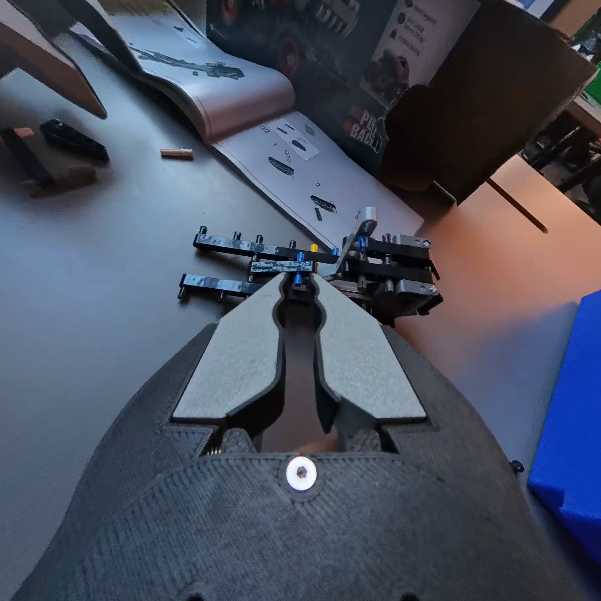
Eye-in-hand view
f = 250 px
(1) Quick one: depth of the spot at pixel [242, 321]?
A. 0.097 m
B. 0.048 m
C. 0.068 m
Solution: A. 0.097 m
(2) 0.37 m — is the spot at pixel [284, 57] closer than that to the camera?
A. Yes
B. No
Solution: A. Yes
